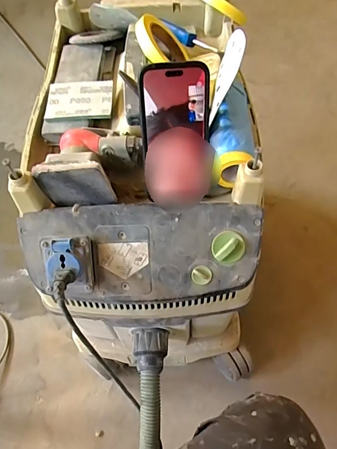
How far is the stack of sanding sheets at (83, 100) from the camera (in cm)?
56.0
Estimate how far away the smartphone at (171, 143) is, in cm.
44.9
